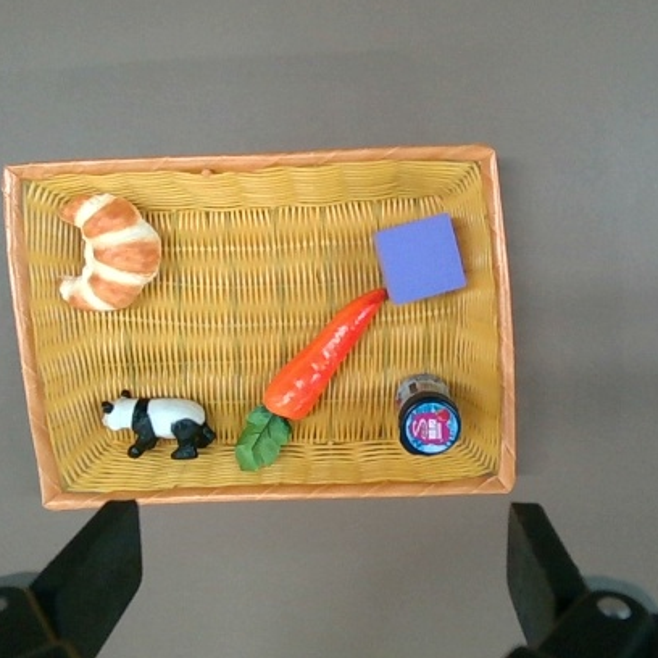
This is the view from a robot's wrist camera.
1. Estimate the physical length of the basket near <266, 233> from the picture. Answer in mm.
398
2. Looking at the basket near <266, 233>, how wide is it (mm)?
278
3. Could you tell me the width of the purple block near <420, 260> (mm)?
64
